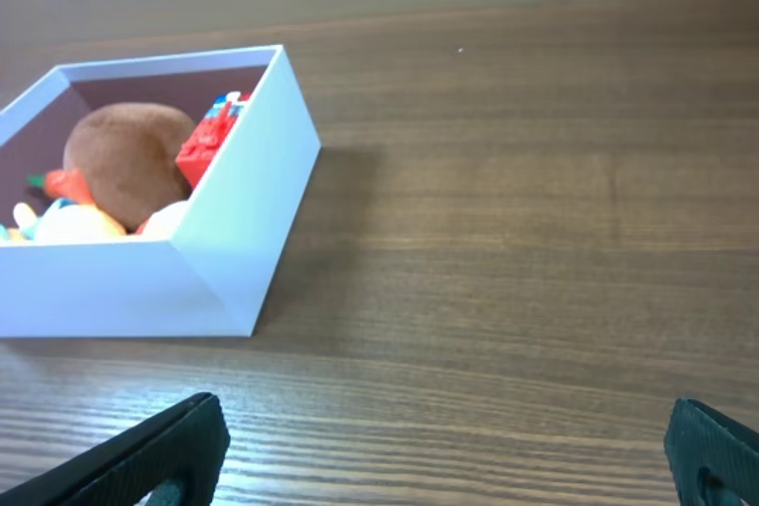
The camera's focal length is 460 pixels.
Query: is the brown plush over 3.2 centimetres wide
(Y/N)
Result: Y.
